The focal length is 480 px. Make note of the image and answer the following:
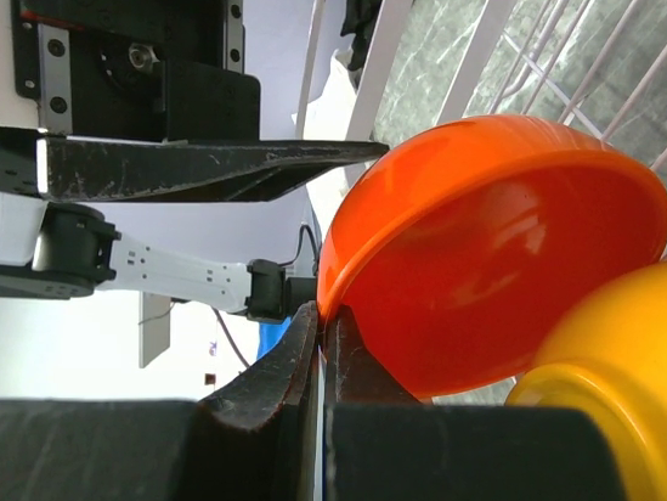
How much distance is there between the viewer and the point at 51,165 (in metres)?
0.163

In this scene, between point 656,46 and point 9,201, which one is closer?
point 656,46

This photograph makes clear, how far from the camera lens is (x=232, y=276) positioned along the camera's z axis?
65.7 centimetres

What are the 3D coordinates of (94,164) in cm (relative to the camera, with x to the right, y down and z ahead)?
(-8.4, -3.0, 16.9)

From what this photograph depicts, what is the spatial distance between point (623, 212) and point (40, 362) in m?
2.911

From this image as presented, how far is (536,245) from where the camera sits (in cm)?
17.8

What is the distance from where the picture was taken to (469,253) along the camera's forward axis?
18.4cm

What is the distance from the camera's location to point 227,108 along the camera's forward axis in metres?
0.224

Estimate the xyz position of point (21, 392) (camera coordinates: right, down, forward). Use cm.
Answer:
(-157.3, 71.4, 241.6)

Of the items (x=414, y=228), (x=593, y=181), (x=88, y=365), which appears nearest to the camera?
(x=593, y=181)

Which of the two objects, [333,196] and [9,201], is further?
[333,196]

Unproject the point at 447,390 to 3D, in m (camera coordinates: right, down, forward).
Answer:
(0.045, 0.055, 0.187)

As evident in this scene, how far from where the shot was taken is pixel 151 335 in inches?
48.96

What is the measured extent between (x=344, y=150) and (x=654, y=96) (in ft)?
0.467

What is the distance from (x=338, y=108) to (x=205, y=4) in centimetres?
47.4

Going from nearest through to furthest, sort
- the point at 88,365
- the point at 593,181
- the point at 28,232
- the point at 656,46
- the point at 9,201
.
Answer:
the point at 593,181 < the point at 656,46 < the point at 9,201 < the point at 28,232 < the point at 88,365

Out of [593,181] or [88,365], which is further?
[88,365]

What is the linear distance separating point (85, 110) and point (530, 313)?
7.59 inches

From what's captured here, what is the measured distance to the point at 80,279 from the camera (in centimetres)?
50.7

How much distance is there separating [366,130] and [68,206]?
37.5cm

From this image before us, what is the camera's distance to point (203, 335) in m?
2.833

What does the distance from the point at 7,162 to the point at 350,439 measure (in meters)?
0.317

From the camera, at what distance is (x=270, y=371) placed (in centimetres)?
9.2
